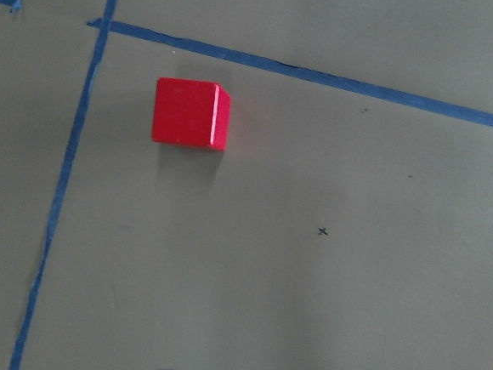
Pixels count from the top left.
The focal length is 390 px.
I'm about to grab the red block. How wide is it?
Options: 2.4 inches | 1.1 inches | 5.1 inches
2.4 inches

